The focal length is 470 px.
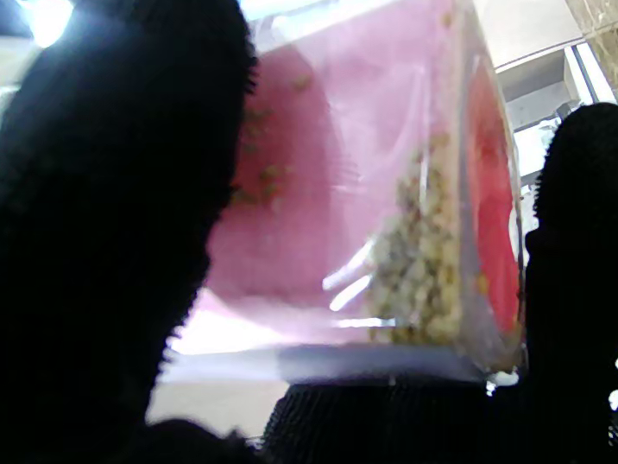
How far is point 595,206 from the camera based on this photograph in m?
0.092

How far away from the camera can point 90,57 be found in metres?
0.057

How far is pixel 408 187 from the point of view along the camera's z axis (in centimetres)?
7.4

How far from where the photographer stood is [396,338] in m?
0.071

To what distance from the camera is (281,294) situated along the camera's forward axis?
0.268ft

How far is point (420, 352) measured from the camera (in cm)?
7.1

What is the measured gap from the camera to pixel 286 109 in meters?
0.087

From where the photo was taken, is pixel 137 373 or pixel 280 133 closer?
pixel 137 373

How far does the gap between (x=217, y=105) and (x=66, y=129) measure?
1.7cm

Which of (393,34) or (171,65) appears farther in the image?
(393,34)

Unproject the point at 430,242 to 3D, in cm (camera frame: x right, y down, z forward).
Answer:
(1.9, 0.2, 7.1)

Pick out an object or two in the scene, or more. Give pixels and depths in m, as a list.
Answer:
- little grain (422, 249): 0.071 m

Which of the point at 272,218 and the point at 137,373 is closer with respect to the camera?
the point at 137,373

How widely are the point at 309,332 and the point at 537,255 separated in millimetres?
58

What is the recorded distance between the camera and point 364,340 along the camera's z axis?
0.241ft

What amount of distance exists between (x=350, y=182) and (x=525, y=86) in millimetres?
864

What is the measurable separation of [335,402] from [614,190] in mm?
75

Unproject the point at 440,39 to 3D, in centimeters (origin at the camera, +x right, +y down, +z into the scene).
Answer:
(2.2, -3.3, 7.8)
